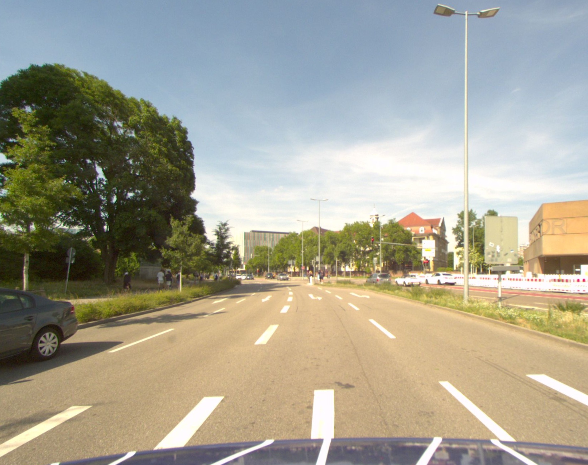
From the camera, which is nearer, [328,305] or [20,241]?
[20,241]

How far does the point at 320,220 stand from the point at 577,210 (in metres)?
29.9

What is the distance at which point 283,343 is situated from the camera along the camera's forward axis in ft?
24.9

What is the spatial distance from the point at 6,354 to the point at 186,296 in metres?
14.3

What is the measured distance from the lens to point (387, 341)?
285 inches

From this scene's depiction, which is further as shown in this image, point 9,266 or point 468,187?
point 9,266

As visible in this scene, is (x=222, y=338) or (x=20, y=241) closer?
(x=222, y=338)

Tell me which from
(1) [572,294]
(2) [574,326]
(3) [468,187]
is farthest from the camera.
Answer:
(1) [572,294]

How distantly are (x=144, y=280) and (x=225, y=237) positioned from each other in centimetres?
1071

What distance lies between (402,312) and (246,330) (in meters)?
6.13

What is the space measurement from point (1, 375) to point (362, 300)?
48.8 feet

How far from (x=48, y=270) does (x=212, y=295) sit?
22.3 m

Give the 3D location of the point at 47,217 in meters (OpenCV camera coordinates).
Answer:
(-6.74, -0.33, 9.94)

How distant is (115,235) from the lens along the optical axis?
27738 mm

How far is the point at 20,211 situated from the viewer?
9.56 meters

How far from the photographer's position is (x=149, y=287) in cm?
3180

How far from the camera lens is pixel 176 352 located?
24.1 feet

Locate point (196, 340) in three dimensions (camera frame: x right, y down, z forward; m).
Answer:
(-2.54, 2.88, 8.65)

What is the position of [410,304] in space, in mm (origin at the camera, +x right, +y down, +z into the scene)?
(5675, 3485, 14992)

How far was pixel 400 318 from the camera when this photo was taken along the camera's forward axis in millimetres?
10659

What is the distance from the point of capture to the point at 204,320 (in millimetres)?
12383

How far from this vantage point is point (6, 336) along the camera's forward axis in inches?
228

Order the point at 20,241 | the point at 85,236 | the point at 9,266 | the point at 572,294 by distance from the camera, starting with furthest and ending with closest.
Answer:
the point at 9,266 > the point at 85,236 > the point at 572,294 > the point at 20,241
